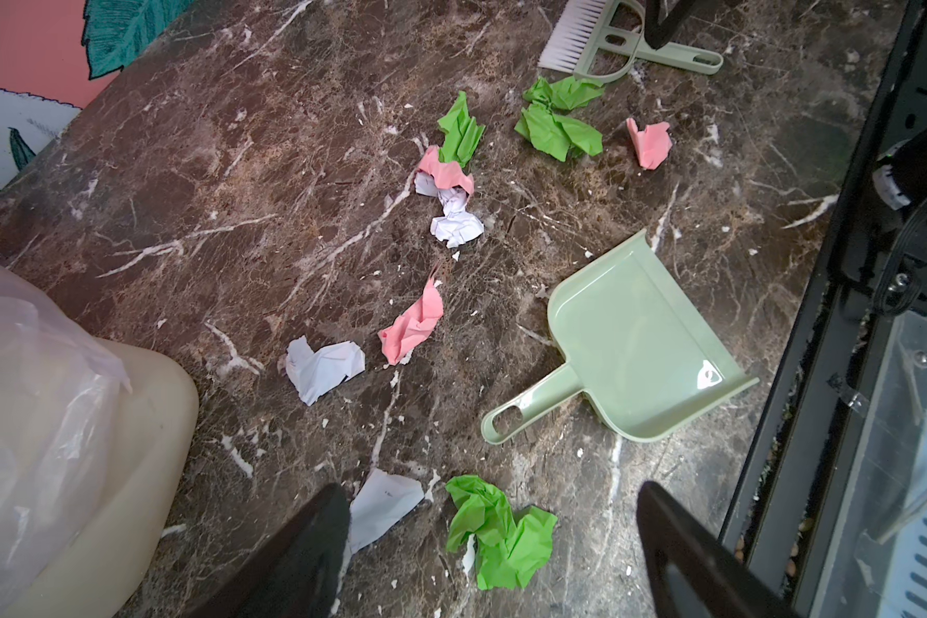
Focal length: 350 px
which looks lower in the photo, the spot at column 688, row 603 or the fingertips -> The spot at column 688, row 603.
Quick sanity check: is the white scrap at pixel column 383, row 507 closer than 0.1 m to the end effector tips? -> No.
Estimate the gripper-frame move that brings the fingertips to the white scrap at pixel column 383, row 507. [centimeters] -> left 7.0, down 13.9, forward 9.6
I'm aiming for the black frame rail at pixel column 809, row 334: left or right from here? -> right
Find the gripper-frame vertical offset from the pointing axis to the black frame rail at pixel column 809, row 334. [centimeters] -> down 5.1
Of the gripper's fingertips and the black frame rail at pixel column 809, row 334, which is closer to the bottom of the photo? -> The gripper's fingertips.
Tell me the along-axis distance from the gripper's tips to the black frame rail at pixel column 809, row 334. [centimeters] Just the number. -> 16.0
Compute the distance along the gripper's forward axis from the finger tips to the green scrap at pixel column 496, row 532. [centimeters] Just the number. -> 6.9
